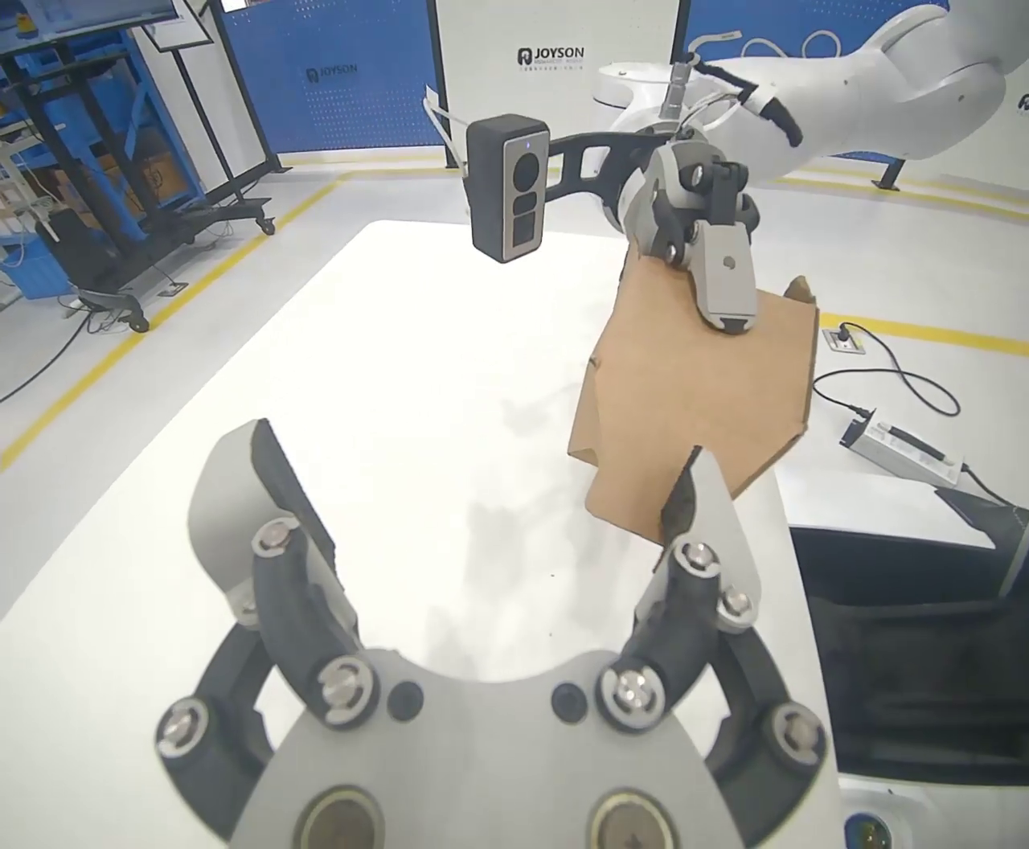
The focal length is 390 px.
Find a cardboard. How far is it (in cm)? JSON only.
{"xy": [666, 384], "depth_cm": 14.9}
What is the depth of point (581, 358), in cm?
44.4
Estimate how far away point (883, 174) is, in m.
2.338
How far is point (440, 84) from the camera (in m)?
2.428
